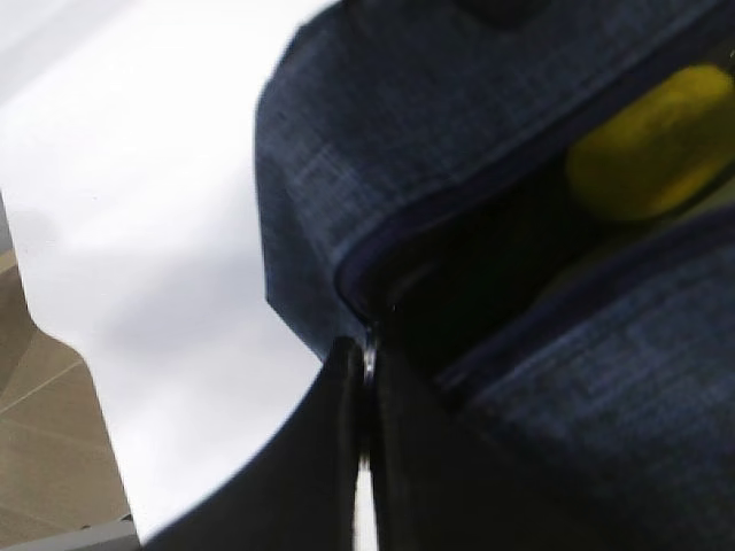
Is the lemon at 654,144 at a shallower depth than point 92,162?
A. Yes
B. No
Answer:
A
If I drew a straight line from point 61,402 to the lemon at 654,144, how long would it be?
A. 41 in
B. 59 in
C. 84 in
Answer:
B
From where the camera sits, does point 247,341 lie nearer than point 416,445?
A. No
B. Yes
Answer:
A
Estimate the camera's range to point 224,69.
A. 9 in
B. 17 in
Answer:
B
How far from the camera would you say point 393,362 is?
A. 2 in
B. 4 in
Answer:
B
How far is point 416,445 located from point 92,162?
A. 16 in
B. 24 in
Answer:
A
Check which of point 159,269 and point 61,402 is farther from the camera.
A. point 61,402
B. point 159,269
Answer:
A
